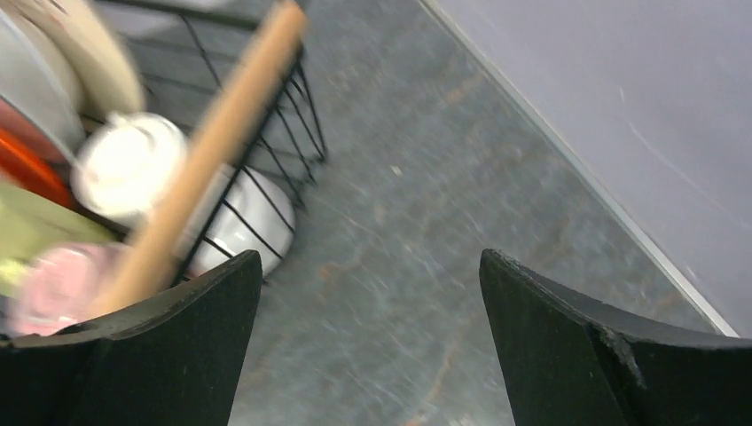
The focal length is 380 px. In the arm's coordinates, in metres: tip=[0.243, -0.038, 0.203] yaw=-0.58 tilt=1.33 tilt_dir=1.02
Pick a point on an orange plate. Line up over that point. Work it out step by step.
Orange plate: pixel (24, 168)
Spot straight below the gripper: (397, 332)
Error right in the picture ≈ -0.311 m
Error up in the picture ≈ 0.125 m
Picture right, in the arm's axes = (cos(yaw), sin(yaw)) = (cos(-0.58), sin(-0.58)) = (0.836, -0.548)
Picture up, in the arm's axes = (-sin(yaw), cos(yaw)) = (0.548, 0.836)
Move = error right × picture right + error up × picture up = -0.311 × (0.836, -0.548) + 0.125 × (0.548, 0.836) = (-0.191, 0.275) m
Goal = tip + move = (0.243, -0.038) + (-0.191, 0.275) = (0.052, 0.237) m
Length of the move = √((-0.191)² + 0.275²) = 0.335 m
Lined up before the move (within 0.02 m)? 0.335 ≥ 0.02, so no
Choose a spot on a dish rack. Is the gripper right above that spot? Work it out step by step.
Dish rack: pixel (283, 153)
Spot straight below the gripper: (397, 332)
Error right in the picture ≈ -0.119 m
Error up in the picture ≈ 0.187 m
Picture right, in the arm's axes = (cos(yaw), sin(yaw)) = (cos(-0.58), sin(-0.58)) = (0.836, -0.548)
Picture up, in the arm's axes = (-sin(yaw), cos(yaw)) = (0.548, 0.836)
Move = error right × picture right + error up × picture up = -0.119 × (0.836, -0.548) + 0.187 × (0.548, 0.836) = (0.003, 0.222) m
Goal = tip + move = (0.243, -0.038) + (0.003, 0.222) = (0.246, 0.184) m
Length of the move = √(0.003² + 0.222²) = 0.222 m
Lined up (within 0.02 m)? 0.222 ≥ 0.02, so no
